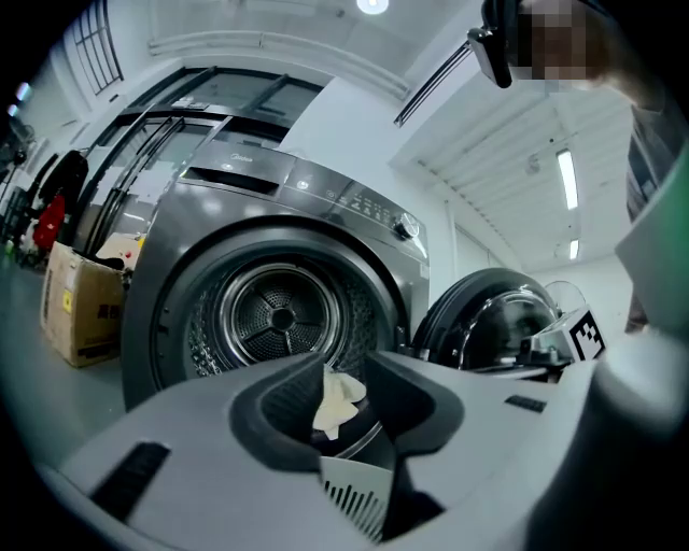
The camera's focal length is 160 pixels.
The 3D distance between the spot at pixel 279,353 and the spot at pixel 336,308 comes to 12.8 inches.
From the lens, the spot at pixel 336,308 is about 29.4 inches away.
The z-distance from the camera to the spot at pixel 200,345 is 17.2 inches.
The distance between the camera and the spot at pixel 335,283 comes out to 29.5 inches.
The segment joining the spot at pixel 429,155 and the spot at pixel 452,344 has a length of 94.9 inches.
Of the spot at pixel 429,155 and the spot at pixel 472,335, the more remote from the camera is the spot at pixel 429,155.
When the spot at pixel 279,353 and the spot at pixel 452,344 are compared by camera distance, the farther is the spot at pixel 279,353.
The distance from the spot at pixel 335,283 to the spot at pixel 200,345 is 23.6 inches.
